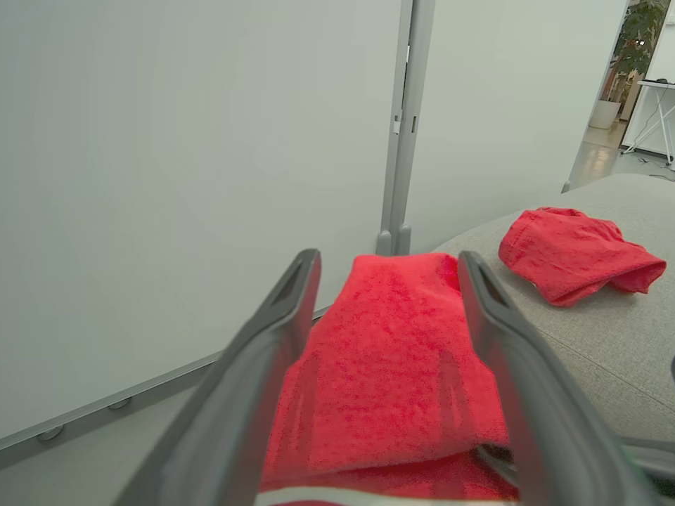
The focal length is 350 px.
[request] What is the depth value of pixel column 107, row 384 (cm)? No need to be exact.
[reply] 58
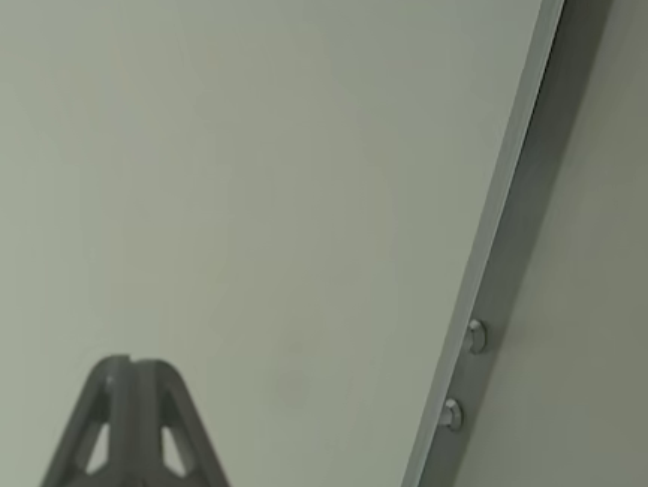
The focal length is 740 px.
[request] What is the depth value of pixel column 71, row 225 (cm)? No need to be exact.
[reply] 62
